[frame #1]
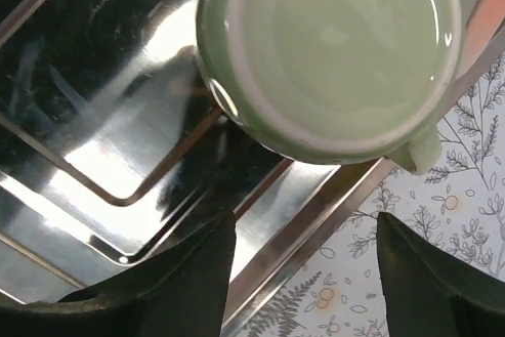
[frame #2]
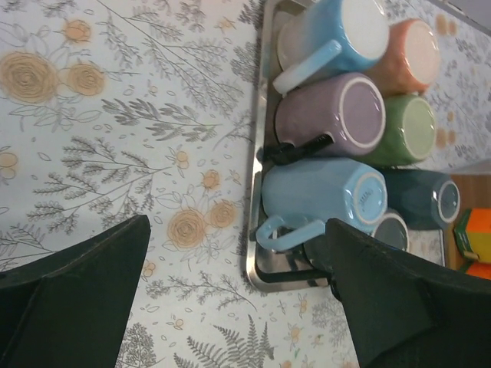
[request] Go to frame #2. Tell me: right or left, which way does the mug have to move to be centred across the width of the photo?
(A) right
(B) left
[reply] (B) left
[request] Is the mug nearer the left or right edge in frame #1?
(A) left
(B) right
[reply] (B) right
